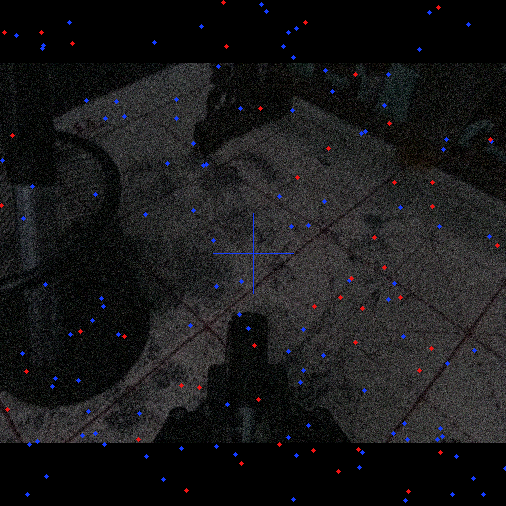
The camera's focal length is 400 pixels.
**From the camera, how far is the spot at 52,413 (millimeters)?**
181 mm.

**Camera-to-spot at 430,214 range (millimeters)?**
281 mm.

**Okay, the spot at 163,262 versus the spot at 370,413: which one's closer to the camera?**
The spot at 370,413.

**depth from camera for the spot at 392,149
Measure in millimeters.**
329 mm.

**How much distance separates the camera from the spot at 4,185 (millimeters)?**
190 mm.

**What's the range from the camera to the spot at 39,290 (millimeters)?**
126 mm.

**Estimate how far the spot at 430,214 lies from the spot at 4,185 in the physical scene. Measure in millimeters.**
263 mm.

